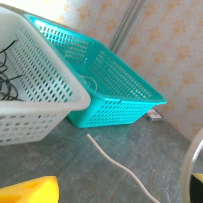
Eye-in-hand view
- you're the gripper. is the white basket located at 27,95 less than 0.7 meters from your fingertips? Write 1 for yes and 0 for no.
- 1
